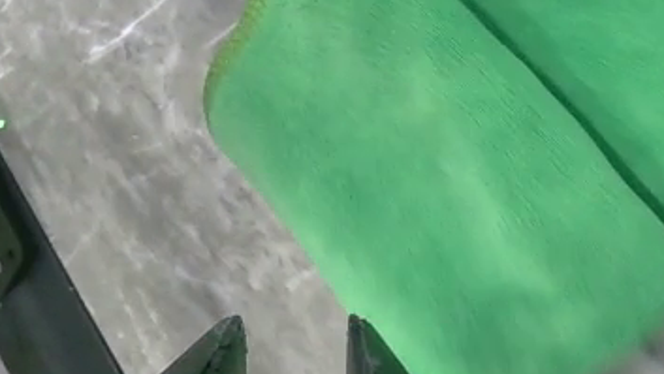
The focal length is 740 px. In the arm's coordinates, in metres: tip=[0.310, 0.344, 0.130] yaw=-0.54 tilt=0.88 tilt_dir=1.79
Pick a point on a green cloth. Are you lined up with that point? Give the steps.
Green cloth: at (533, 108)
Going straight down, the gripper lands at: (493, 247)
Offset right in the image ~ 0.005 m
Offset up in the image ~ 0.039 m
Image right, in the arm's axes = (cos(yaw), sin(yaw)) = (cos(-0.54), sin(-0.54)) = (0.858, -0.514)
Image up, in the arm's axes = (-sin(yaw), cos(yaw)) = (0.514, 0.858)
Move = offset right * image right + offset up * image up = 0.005 * (0.858, -0.514) + 0.039 * (0.514, 0.858) = (0.024, 0.031) m
New position = tip + move = (0.310, 0.344) + (0.024, 0.031) = (0.334, 0.375) m
Distance to move = sqrt(0.024**2 + 0.031**2) = 0.039 m
Lined up (within 0.02 m)? 0.039 >= 0.02, so no
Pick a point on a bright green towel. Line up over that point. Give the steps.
Bright green towel: at (461, 215)
Going straight down, the gripper lands at: (493, 247)
Offset right in the image ~ -0.010 m
Offset up in the image ~ 0.008 m
Image right, in the arm's axes = (cos(yaw), sin(yaw)) = (cos(-0.54), sin(-0.54)) = (0.858, -0.514)
Image up, in the arm's axes = (-sin(yaw), cos(yaw)) = (0.514, 0.858)
Move = offset right * image right + offset up * image up = -0.010 * (0.858, -0.514) + 0.008 * (0.514, 0.858) = (-0.004, 0.012) m
New position = tip + move = (0.310, 0.344) + (-0.004, 0.012) = (0.306, 0.356) m
Distance to move = sqrt((-0.004)**2 + 0.012**2) = 0.013 m
Lined up to begin with (within 0.02 m)? 0.013 < 0.02, so yes
